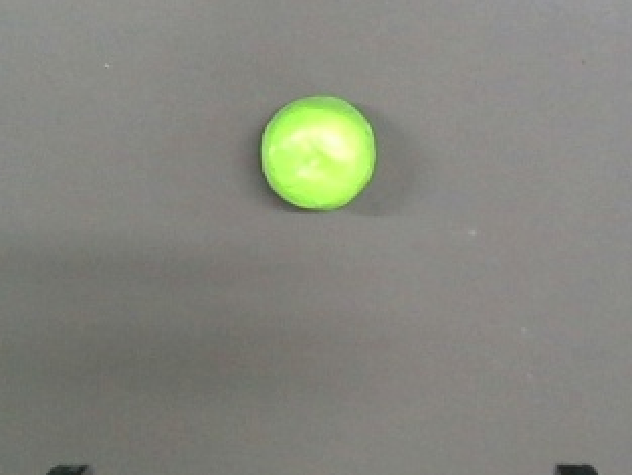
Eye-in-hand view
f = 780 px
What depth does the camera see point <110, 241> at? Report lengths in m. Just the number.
0.603
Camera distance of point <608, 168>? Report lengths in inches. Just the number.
22.3
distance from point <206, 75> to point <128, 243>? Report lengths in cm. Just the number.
14.1
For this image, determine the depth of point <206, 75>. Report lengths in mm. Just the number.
569
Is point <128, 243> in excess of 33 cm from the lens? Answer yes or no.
yes
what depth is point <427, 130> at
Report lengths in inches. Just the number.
22.4
